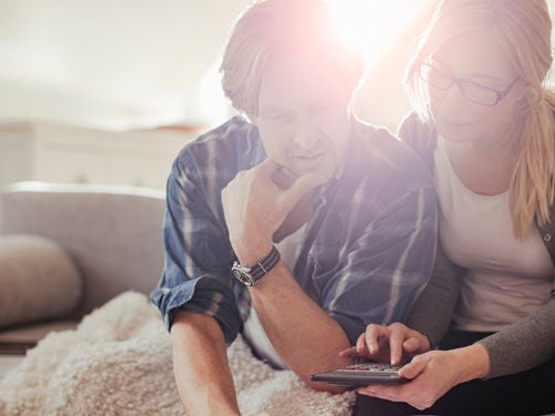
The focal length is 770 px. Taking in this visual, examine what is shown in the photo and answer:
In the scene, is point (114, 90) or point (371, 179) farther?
point (114, 90)

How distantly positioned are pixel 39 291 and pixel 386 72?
74.9 inches

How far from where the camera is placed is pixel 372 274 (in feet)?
3.46

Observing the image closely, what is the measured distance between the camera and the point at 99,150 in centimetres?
292

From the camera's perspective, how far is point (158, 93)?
359 centimetres

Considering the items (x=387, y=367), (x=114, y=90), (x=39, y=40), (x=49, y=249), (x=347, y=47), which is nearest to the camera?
(x=387, y=367)

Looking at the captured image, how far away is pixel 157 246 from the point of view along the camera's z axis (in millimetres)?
1886

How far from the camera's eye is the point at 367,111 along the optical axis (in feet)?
11.0

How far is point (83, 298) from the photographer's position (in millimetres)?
1970

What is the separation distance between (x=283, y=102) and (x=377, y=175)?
19cm

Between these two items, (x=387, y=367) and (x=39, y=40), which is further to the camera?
(x=39, y=40)

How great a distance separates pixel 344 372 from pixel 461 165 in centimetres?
42

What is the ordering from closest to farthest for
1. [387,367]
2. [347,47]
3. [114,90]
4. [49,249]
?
[387,367] < [347,47] < [49,249] < [114,90]

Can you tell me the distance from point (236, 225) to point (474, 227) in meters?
0.36

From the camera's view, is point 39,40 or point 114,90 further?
point 114,90

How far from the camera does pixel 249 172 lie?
1.05m

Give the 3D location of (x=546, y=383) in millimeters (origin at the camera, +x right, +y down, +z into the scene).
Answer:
(367, 239, 1043)

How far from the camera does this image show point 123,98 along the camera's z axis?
11.6 feet

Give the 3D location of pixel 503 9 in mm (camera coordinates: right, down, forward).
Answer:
(305, -269, 1036)

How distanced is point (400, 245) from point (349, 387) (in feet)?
0.68

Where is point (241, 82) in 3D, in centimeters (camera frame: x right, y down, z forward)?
(-5, -17, 105)

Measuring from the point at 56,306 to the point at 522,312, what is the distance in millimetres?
1157

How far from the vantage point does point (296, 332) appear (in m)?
1.04
